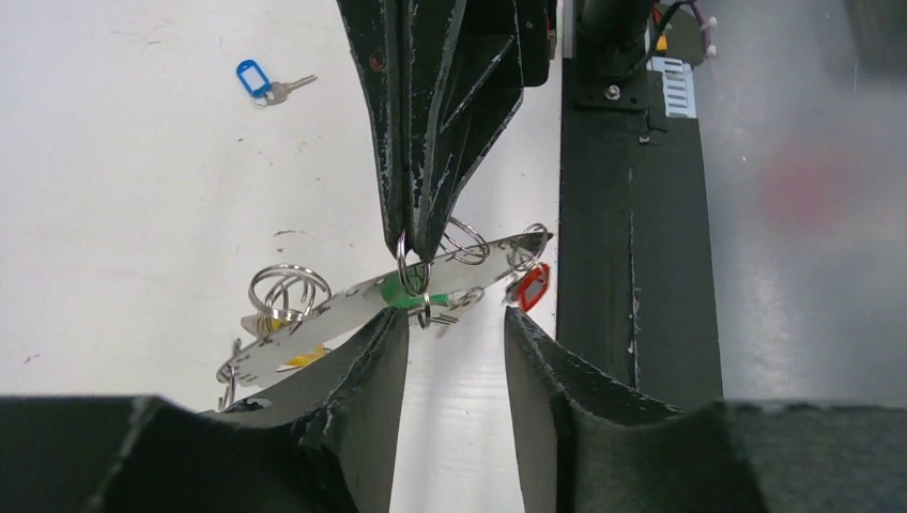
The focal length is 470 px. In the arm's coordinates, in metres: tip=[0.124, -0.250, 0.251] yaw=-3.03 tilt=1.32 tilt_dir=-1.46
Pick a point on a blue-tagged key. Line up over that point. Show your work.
Blue-tagged key: at (250, 74)
Going straight down, the gripper lands at: (461, 411)
Offset right in the image ≈ -0.204 m
Offset up in the image ≈ 0.308 m
Image right, in the arm's axes = (cos(yaw), sin(yaw)) = (cos(-3.03), sin(-3.03)) = (-0.994, -0.111)
Image up, in the arm's axes = (-sin(yaw), cos(yaw)) = (0.111, -0.994)
Move = offset right × image right + offset up × image up = -0.204 × (-0.994, -0.111) + 0.308 × (0.111, -0.994) = (0.237, -0.284) m
Target = tip + move = (0.124, -0.250) + (0.237, -0.284) = (0.361, -0.534) m
Length of the move = √(0.237² + (-0.284)²) = 0.370 m
Lined up before the move (within 0.02 m)? 0.370 ≥ 0.02, so no
